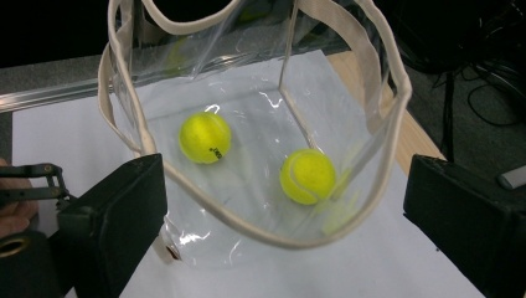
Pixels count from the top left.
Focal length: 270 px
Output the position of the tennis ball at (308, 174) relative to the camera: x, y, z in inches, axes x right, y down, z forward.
2.0, 1.1, 11.9
